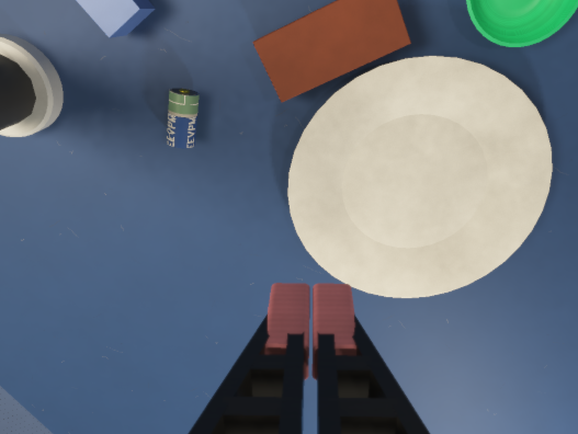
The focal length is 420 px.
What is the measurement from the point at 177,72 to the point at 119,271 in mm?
238

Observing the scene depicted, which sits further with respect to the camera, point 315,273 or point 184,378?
point 184,378

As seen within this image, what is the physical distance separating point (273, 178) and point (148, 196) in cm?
13.3

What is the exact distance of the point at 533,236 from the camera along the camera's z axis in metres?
0.443

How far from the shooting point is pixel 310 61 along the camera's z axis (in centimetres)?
33.8

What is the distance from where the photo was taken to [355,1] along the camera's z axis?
316 millimetres

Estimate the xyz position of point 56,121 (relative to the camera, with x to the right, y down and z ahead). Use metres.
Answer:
(-0.224, -0.093, 0.412)

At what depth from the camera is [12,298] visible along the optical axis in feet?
1.689

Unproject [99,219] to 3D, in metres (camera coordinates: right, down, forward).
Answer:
(-0.203, 0.002, 0.460)

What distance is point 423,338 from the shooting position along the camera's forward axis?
0.515 m

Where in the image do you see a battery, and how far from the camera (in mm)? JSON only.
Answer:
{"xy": [182, 117], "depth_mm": 378}

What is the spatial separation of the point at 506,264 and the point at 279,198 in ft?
0.872

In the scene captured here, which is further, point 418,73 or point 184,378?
point 184,378

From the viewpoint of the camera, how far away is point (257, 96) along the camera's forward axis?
39.1cm

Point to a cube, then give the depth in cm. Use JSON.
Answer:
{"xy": [114, 2], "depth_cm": 32.8}

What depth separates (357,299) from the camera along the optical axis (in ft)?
1.617

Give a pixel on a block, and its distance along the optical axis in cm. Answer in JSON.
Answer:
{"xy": [333, 40], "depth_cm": 33.0}

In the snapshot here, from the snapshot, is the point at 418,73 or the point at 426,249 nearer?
the point at 418,73

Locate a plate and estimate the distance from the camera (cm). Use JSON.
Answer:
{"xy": [420, 176], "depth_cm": 41.5}

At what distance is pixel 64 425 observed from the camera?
61.5 centimetres

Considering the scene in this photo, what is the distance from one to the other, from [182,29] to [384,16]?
0.576ft
